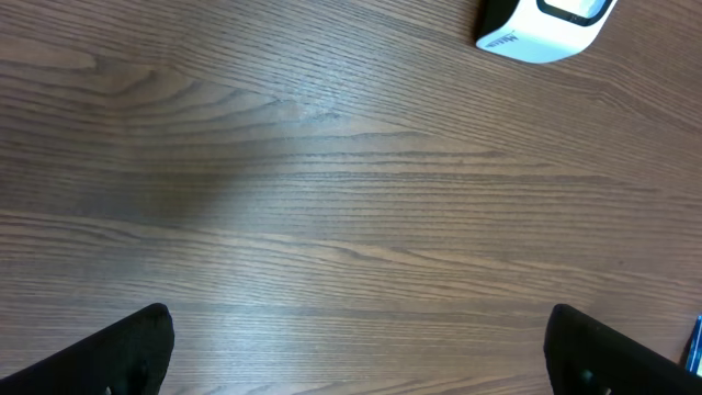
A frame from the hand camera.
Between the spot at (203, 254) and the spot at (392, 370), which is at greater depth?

the spot at (392, 370)

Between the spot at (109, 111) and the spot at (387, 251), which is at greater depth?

the spot at (387, 251)

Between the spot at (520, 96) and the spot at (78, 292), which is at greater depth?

the spot at (520, 96)

